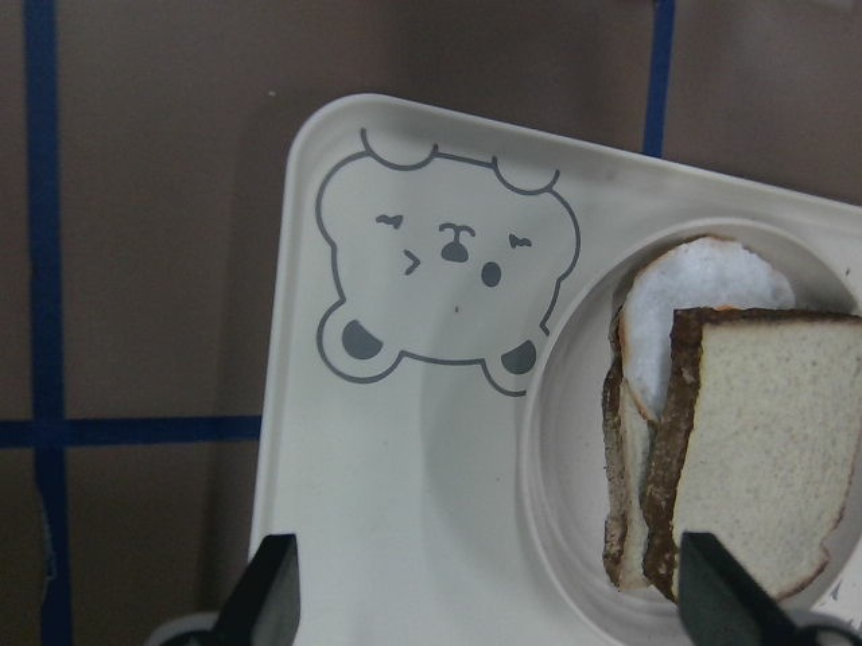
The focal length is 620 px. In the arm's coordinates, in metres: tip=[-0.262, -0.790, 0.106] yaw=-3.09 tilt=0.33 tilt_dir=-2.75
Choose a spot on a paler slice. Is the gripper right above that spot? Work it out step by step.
Paler slice: at (765, 438)
Where the gripper would land: (389, 465)
Offset right in the image ≈ 0.153 m
Offset up in the image ≈ 0.006 m
Image right, in the arm's axes = (cos(yaw), sin(yaw)) = (cos(-3.09), sin(-3.09)) = (-0.999, -0.052)
Image up, in the arm's axes = (-sin(yaw), cos(yaw)) = (0.052, -0.999)
Move = offset right × image right + offset up × image up = 0.153 × (-0.999, -0.052) + 0.006 × (0.052, -0.999) = (-0.153, -0.014) m
New position = tip + move = (-0.262, -0.790) + (-0.153, -0.014) = (-0.415, -0.804) m
Length of the move = √((-0.153)² + (-0.014)²) = 0.154 m
Lined up (within 0.02 m)? 0.154 ≥ 0.02, so no
